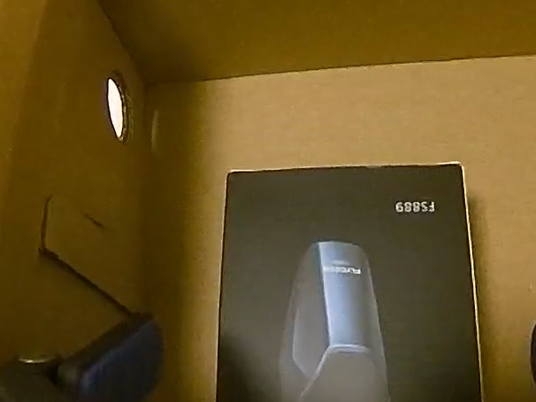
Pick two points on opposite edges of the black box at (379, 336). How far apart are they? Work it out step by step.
Physical size ≈ 7.7 cm
Endpoints: (219, 336), (477, 336)
Size in pixels = 477 − 219 = 258 px
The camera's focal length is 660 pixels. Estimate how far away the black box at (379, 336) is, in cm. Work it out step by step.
Depth = focal length × physical size ÷ size in pixels = 660 × 7.7 ÷ 258 = 19.7 cm
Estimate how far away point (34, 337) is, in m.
0.151
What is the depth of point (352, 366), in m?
0.185
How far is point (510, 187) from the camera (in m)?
0.258
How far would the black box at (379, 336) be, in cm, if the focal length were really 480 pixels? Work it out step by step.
Depth = focal length × physical size ÷ size in pixels = 480 × 7.7 ÷ 258 = 14.3 cm
